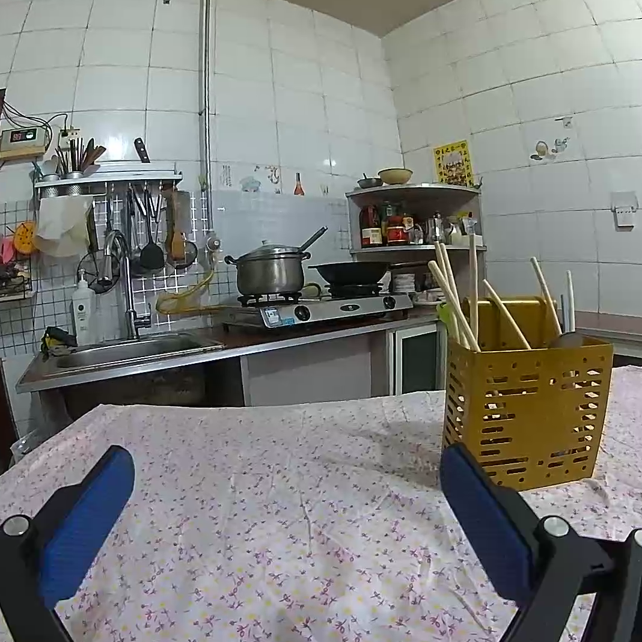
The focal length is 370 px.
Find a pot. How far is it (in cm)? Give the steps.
Pixel: (270, 269)
Opposite edges: (276, 244), (289, 292)
Apparent span = sqrt((289 - 276)^2 + (292 - 244)^2) = 50 px
Physical span ≈ 17.5 cm
Depth = focal length * physical span / apparent span = 370 * 17.5 / 50 = 129.5 cm
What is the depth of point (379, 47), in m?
1.933
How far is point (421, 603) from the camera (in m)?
0.169
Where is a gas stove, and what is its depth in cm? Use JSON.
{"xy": [270, 315], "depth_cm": 113.3}
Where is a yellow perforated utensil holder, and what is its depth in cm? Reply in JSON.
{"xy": [526, 410], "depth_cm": 25.0}
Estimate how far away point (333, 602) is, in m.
0.179
